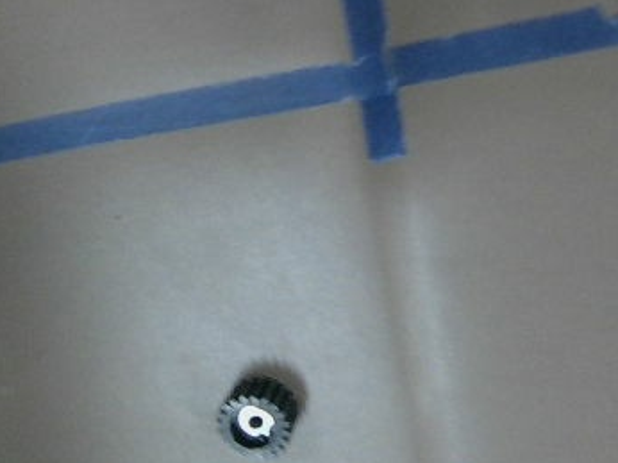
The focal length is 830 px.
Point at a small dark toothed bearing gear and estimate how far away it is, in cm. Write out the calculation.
Pixel: (259, 410)
Opposite edges: (224, 403), (292, 428)
Apparent size = sqrt((292 - 224)^2 + (428 - 403)^2) = 72 px
Actual size ≈ 2.0 cm
Distance = focal length * actual size / apparent size = 830 * 2.0 / 72 = 23.1 cm
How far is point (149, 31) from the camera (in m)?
0.212
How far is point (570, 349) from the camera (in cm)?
22.1
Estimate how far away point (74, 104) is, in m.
0.221
